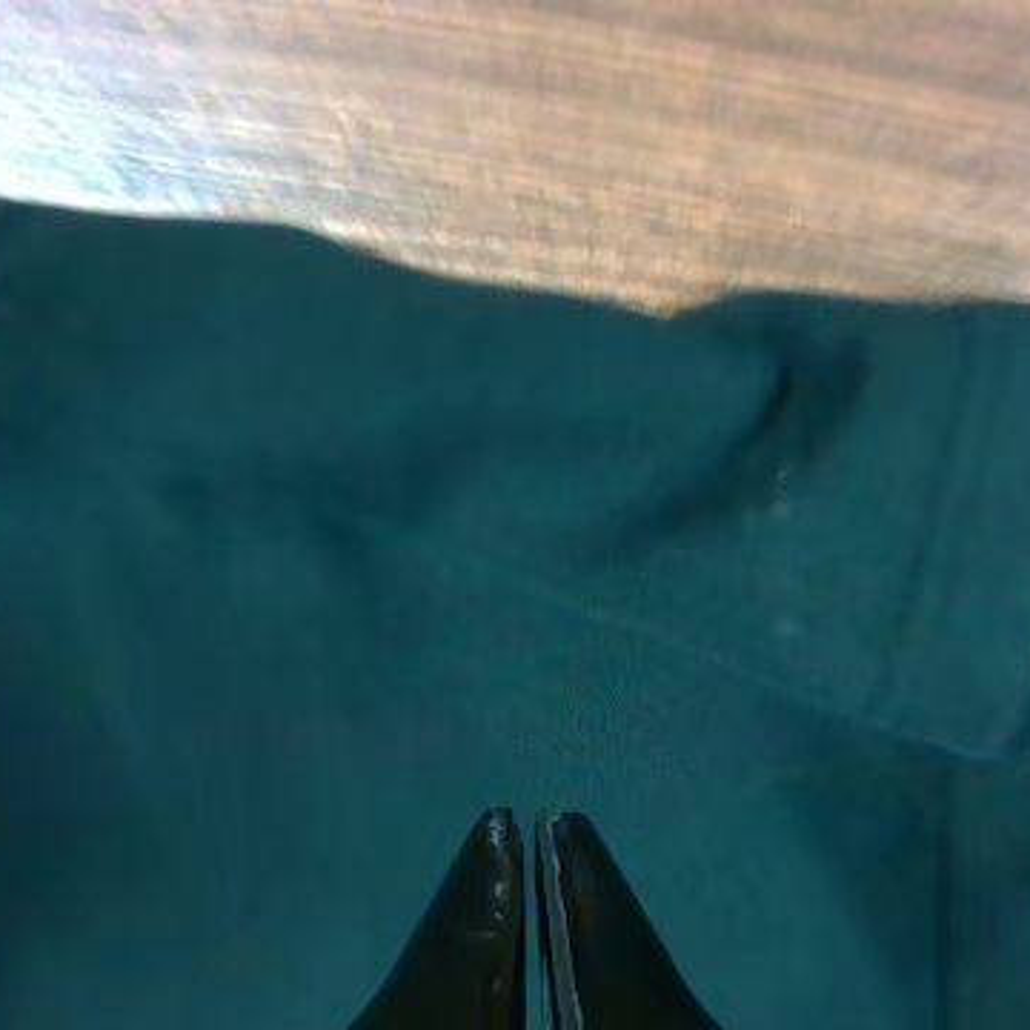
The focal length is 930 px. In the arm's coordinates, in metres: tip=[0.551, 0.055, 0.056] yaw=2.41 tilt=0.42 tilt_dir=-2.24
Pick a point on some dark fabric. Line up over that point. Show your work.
Dark fabric: at (218, 547)
Spot straight below the gripper: (561, 711)
Error right in the picture ~ -0.059 m
Error up in the picture ~ 0.027 m
Picture right, in the arm's axes = (cos(yaw), sin(yaw)) = (cos(2.41), sin(2.41)) = (-0.744, 0.668)
Picture up, in the arm's axes = (-sin(yaw), cos(yaw)) = (-0.668, -0.744)
Move = error right * picture right + error up * picture up = -0.059 * (-0.744, 0.668) + 0.027 * (-0.668, -0.744) = (0.026, -0.059) m
New position = tip + move = (0.551, 0.055) + (0.026, -0.059) = (0.577, -0.004) m
Distance to move = sqrt(0.026**2 + (-0.059)**2) = 0.064 m
Lined up to begin with (within 0.02 m)? 0.064 >= 0.02, so no
